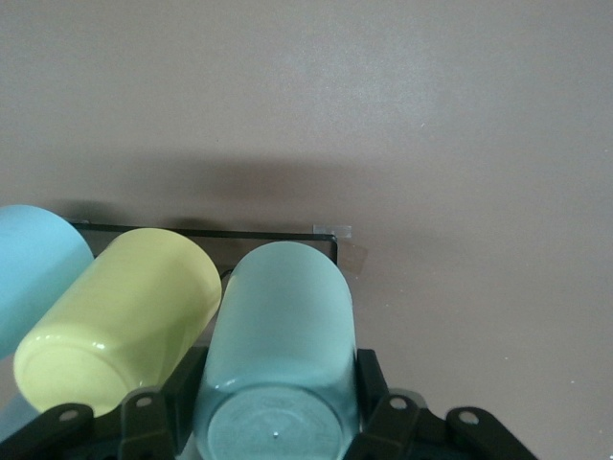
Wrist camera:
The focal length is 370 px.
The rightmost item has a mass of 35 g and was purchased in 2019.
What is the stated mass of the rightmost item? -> The stated mass of the rightmost item is 35 g.
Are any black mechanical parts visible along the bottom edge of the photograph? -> Yes, black mechanical parts are visible along the bottom edge.
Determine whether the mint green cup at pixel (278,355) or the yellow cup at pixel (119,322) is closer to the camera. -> the mint green cup
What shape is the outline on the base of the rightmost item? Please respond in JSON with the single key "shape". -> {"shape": "circle"}
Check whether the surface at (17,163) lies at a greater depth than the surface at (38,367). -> Yes
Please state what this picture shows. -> The picture shows blue, yellow and mint-coloured cups lying side by side near a thin black frame on a plain greyish surface, with black gripper parts in the foreground.
